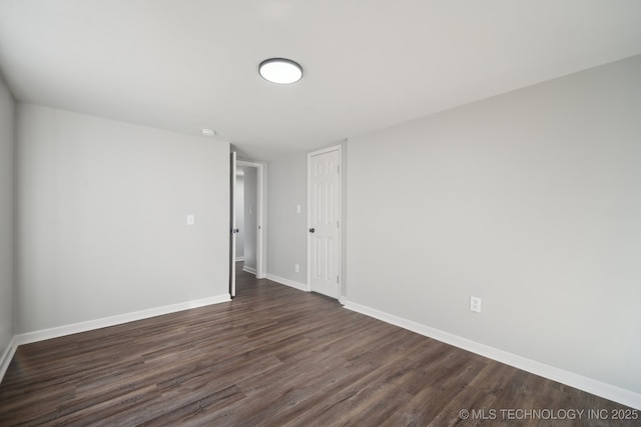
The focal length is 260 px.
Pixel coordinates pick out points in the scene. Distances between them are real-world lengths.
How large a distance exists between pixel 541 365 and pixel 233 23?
3193mm

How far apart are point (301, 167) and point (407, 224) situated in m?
2.14

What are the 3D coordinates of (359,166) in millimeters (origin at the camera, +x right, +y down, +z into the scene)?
(505, -617, 3453)

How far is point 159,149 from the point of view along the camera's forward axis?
128 inches

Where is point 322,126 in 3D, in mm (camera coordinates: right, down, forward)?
(18, -1033, 3127)

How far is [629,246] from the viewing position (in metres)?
1.75

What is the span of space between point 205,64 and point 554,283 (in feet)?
9.98

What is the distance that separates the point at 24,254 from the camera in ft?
8.25

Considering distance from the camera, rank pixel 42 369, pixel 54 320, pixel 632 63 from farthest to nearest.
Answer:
pixel 54 320, pixel 42 369, pixel 632 63

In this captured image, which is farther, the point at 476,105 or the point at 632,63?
the point at 476,105

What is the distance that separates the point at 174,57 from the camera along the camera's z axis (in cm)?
177

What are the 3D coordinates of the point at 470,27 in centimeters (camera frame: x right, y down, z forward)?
(84, -105, 149)

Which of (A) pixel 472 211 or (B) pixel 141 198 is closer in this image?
(A) pixel 472 211

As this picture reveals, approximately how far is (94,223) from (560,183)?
4.38 meters

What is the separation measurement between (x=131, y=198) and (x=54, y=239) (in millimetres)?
773

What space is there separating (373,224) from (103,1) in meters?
2.89

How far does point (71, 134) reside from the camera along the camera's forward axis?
274 centimetres

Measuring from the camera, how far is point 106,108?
2625 mm

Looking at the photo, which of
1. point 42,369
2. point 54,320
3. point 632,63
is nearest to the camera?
point 632,63

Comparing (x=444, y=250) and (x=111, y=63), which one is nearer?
(x=111, y=63)

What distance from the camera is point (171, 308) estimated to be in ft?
11.0

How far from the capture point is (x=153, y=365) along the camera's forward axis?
2170mm

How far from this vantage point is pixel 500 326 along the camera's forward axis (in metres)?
2.27
